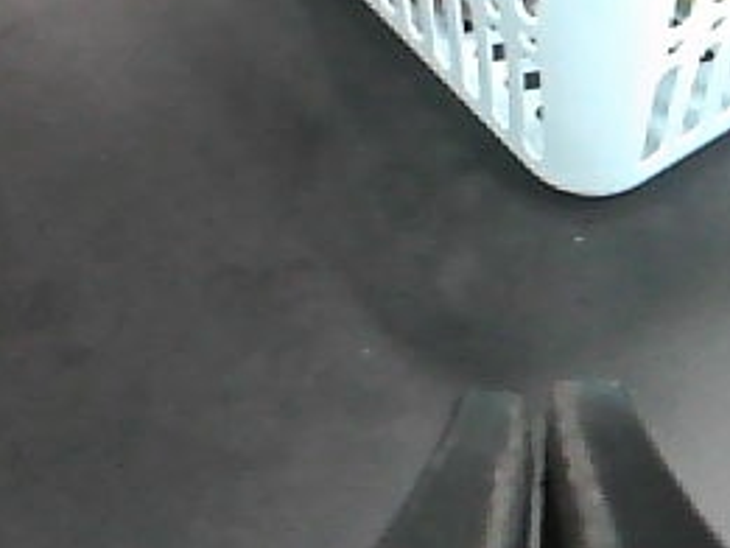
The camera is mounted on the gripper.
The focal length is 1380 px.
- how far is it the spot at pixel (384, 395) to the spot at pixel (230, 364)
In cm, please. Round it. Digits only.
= 5
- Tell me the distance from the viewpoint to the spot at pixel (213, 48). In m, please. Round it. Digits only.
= 0.50
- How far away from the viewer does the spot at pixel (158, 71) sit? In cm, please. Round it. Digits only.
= 49
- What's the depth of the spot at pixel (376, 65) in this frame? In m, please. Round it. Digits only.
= 0.49
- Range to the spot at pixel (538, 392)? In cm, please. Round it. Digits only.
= 41
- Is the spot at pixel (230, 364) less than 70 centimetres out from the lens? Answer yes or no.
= yes
